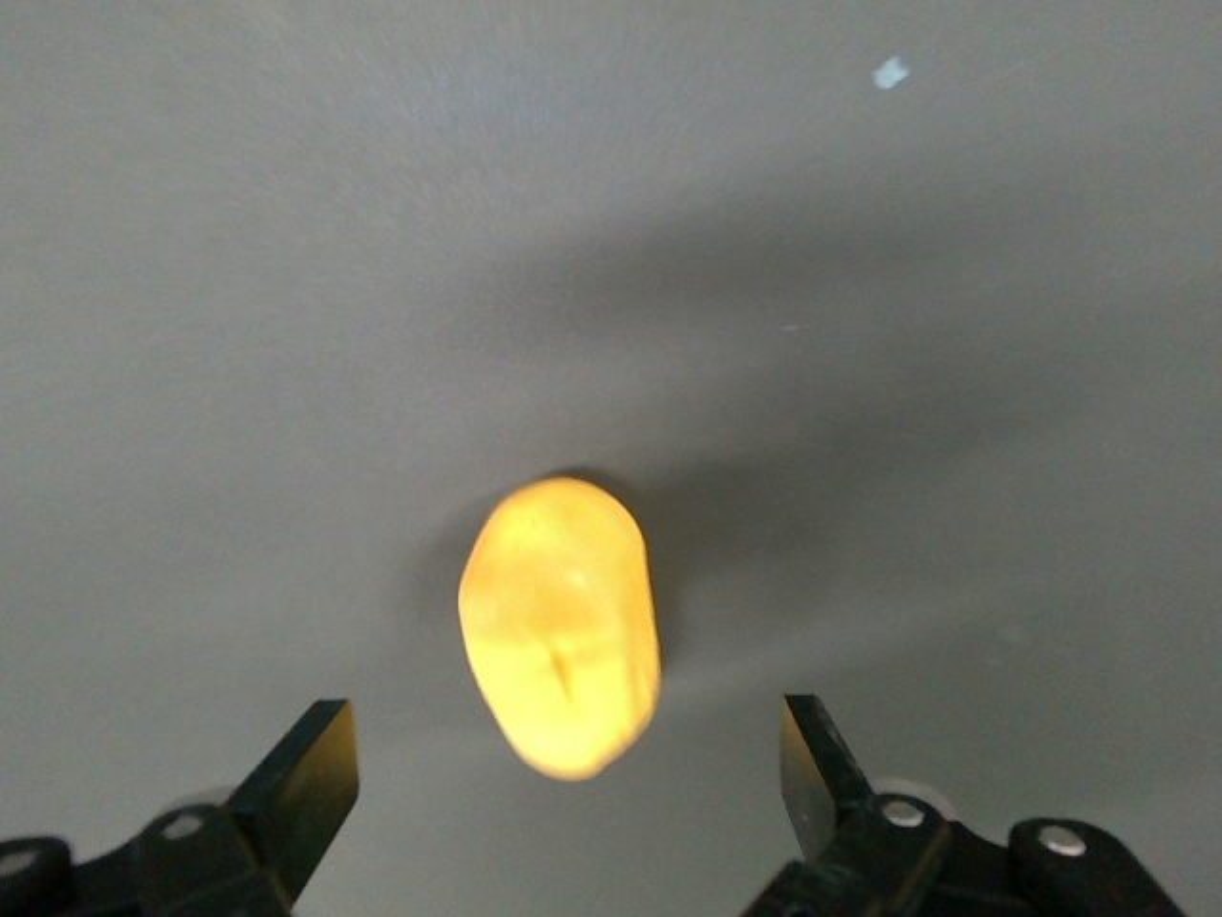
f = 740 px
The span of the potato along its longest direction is 9.0 cm.
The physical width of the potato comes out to 5.7 cm.
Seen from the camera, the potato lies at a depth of 20.7 cm.
